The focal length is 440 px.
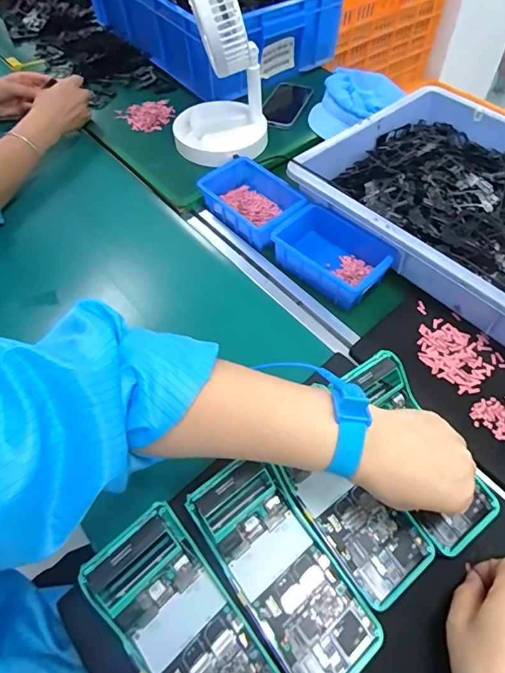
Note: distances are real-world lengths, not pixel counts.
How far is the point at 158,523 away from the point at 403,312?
35.6cm

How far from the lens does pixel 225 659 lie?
368mm

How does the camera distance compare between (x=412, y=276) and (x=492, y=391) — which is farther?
(x=412, y=276)

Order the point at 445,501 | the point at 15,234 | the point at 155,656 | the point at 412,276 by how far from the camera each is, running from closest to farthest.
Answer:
the point at 445,501 < the point at 155,656 < the point at 412,276 < the point at 15,234

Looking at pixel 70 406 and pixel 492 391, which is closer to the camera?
pixel 70 406

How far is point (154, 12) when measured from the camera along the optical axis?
732 millimetres

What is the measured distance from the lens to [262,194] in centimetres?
67.8

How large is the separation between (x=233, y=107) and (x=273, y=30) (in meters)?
0.157

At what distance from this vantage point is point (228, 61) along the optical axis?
55.1cm

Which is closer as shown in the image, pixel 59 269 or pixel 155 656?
pixel 155 656

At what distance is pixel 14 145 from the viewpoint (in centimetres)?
60.2

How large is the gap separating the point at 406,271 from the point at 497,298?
4.93 inches

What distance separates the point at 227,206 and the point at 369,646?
0.503 meters

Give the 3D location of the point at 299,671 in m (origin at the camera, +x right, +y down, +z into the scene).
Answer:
(0.036, 0.238, 0.362)

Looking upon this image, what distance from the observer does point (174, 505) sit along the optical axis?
1.456ft

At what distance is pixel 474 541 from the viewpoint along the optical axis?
15.78 inches

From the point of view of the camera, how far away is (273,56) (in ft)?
2.514

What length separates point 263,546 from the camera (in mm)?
407

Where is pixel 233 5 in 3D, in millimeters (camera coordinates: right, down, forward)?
(-24, -408, 486)

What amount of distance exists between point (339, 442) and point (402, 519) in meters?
0.140

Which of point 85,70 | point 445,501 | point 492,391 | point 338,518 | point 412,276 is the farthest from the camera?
point 85,70

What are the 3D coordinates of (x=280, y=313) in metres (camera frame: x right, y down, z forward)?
(0.056, -0.051, 0.847)

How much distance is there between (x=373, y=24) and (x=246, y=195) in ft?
2.829
